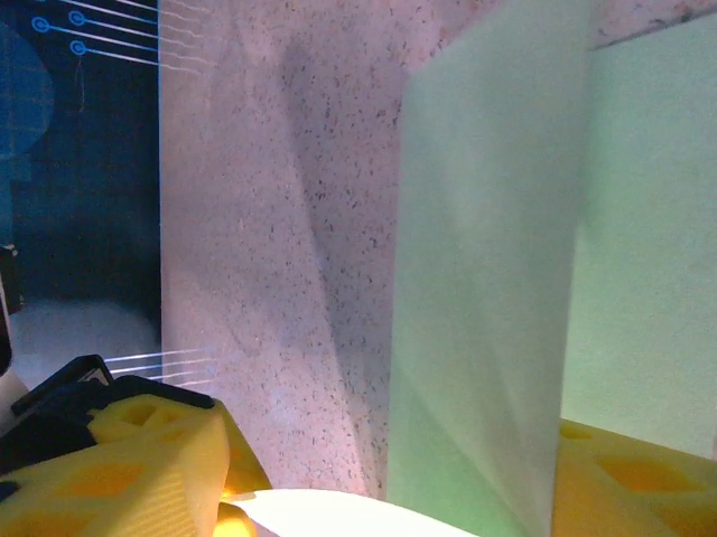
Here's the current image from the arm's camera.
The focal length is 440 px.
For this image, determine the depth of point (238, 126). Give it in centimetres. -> 31.8 centimetres.
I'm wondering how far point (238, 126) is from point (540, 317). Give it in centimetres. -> 27.2 centimetres or so.
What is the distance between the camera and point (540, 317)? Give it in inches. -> It's 4.5 inches away.
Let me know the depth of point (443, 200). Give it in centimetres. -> Around 14.6 centimetres.
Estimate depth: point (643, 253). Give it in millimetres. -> Its depth is about 95 millimetres.
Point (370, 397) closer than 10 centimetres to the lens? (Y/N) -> N
